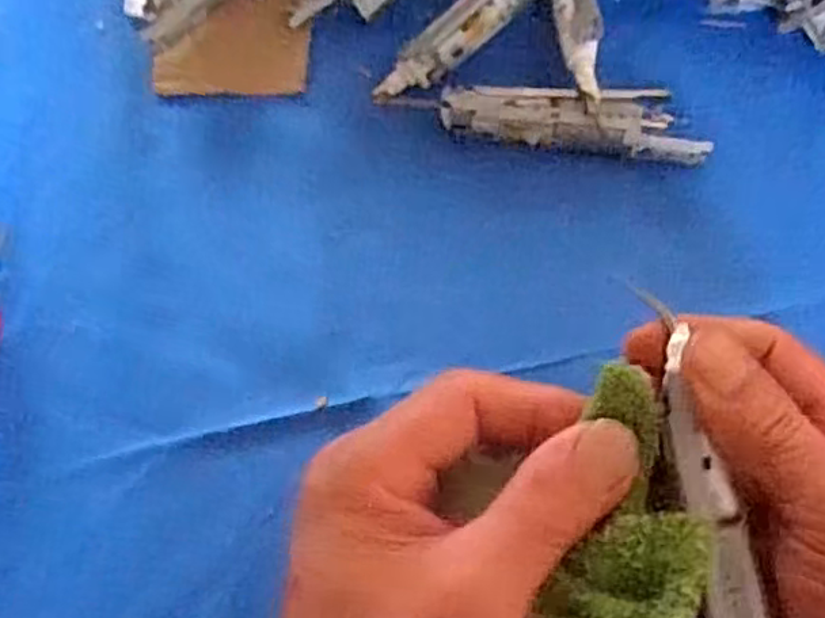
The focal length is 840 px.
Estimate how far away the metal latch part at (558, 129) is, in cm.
34.6
